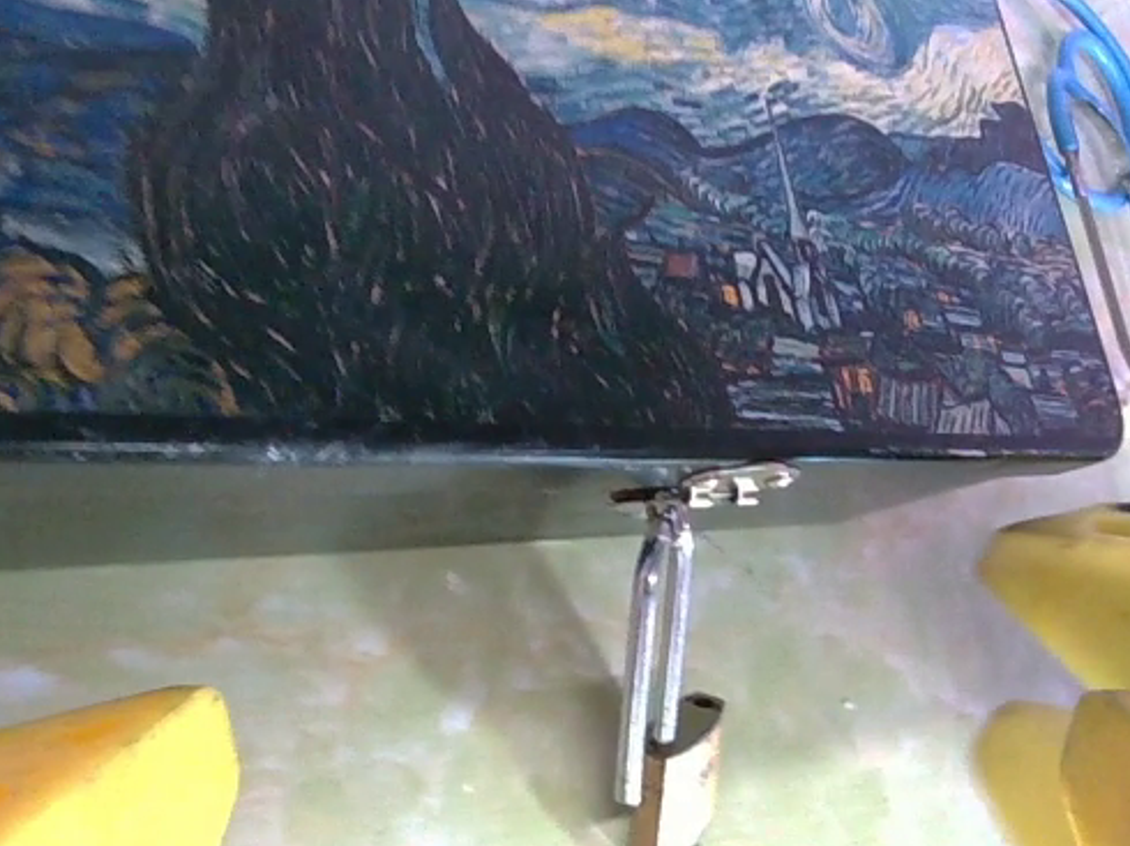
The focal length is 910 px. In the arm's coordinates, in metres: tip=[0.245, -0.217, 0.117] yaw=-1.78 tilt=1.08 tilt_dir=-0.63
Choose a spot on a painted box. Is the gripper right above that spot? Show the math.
Painted box: pixel (603, 155)
Spot straight below the gripper: (318, 730)
Gap right in the image ≈ 0.002 m
Gap up in the image ≈ 0.080 m
Image right, in the arm's axes = (cos(yaw), sin(yaw)) = (cos(-1.78), sin(-1.78)) = (-0.208, -0.978)
Image up, in the arm's axes = (-sin(yaw), cos(yaw)) = (0.978, -0.208)
Move = gap right × image right + gap up × image up = 0.002 × (-0.208, -0.978) + 0.080 × (0.978, -0.208) = (0.078, -0.019) m
New position = tip + move = (0.245, -0.217) + (0.078, -0.019) = (0.323, -0.236) m
Length of the move = √(0.078² + (-0.019)²) = 0.080 m
Lined up (within 0.02 m)? 0.080 ≥ 0.02, so no
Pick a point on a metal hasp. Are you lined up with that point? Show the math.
Metal hasp: pixel (669, 729)
Spot straight below the gripper: (318, 730)
Gap right in the image ≈ 0.061 m
Gap up in the image ≈ 0.003 m
Image right, in the arm's axes = (cos(yaw), sin(yaw)) = (cos(-1.78), sin(-1.78)) = (-0.208, -0.978)
Image up, in the arm's axes = (-sin(yaw), cos(yaw)) = (0.978, -0.208)
Move = gap right × image right + gap up × image up = 0.061 × (-0.208, -0.978) + 0.003 × (0.978, -0.208) = (-0.010, -0.060) m
New position = tip + move = (0.245, -0.217) + (-0.010, -0.060) = (0.235, -0.277) m
Length of the move = √((-0.010)² + (-0.060)²) = 0.061 m
Lined up (within 0.02 m)? 0.061 ≥ 0.02, so no
